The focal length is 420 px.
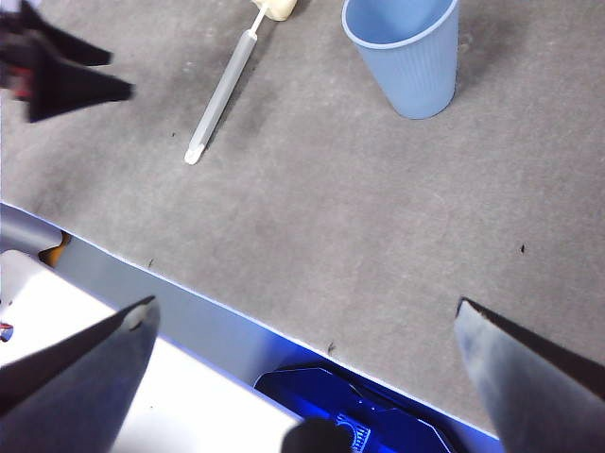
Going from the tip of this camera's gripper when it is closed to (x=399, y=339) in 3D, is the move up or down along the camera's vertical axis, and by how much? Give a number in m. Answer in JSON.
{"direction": "down", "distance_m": 0.060}

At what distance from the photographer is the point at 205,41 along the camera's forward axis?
549mm

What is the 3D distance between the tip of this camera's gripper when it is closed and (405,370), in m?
0.21

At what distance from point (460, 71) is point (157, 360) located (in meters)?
0.39

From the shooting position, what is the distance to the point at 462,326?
12.8 centimetres

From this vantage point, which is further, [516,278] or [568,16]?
[568,16]

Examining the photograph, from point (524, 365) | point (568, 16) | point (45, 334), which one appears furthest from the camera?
point (45, 334)

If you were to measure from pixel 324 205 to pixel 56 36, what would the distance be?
0.884ft

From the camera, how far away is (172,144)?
502 millimetres

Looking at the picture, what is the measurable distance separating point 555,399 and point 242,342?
3.870 feet

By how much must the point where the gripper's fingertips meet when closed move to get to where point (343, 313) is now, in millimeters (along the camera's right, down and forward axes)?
(27, 46, 212)

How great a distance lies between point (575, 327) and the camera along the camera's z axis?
11.06 inches

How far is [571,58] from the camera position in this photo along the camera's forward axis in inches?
13.69

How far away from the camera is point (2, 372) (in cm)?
8.4

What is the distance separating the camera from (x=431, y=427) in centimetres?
84.5

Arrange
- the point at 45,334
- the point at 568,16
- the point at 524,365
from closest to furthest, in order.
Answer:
the point at 524,365, the point at 568,16, the point at 45,334

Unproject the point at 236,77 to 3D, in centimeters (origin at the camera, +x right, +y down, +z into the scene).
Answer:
(-8.4, -17.0, 49.1)

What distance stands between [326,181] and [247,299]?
131 mm

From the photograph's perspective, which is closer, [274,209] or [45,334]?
[274,209]

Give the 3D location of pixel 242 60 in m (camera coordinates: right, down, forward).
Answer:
(-0.077, -0.189, 0.490)

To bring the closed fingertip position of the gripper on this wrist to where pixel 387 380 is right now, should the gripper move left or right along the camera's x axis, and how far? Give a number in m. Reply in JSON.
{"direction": "right", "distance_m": 0.057}

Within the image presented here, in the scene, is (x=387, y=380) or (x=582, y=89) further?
(x=582, y=89)

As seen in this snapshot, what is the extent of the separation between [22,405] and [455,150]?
346 mm

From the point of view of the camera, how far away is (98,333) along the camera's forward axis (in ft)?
0.33

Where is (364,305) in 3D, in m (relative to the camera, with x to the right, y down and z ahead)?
(0.044, 0.065, 0.341)

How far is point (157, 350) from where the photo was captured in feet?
1.33

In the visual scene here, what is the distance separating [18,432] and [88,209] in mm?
496
